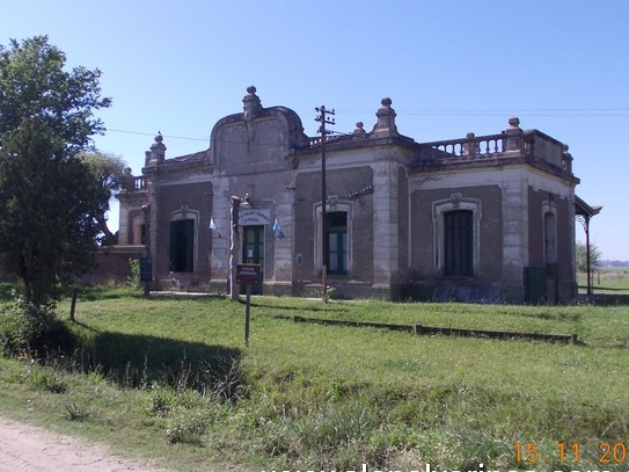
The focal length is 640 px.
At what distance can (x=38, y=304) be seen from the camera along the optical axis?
14133 mm

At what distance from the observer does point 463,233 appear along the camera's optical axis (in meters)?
21.1

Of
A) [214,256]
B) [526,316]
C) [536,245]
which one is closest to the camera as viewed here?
[526,316]

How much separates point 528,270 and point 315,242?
7.19 meters

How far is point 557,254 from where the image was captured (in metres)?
23.0

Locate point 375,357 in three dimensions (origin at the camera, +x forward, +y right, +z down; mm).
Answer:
(10202, 969, 1922)

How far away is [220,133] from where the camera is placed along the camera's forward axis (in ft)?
82.7

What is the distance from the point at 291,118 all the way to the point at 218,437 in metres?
17.5

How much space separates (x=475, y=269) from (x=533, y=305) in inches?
96.0

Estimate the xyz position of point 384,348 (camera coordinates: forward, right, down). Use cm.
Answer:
(1152, 124, 200)

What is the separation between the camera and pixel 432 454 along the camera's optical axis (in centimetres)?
619

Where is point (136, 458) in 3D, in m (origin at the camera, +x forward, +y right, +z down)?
(6.55, -1.83, 2.28)

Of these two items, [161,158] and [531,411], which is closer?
[531,411]

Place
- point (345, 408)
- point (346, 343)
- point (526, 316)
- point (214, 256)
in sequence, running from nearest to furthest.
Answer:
point (345, 408)
point (346, 343)
point (526, 316)
point (214, 256)

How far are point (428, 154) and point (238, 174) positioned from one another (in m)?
7.39

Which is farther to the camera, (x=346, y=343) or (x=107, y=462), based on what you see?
(x=346, y=343)

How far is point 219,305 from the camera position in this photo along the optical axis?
61.1 ft

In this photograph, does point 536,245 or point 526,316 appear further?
point 536,245

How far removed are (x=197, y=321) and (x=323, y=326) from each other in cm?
330

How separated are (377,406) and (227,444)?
6.24 feet

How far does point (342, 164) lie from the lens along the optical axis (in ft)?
73.2

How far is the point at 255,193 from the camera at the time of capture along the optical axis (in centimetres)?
2429

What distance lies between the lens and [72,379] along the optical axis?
10162mm
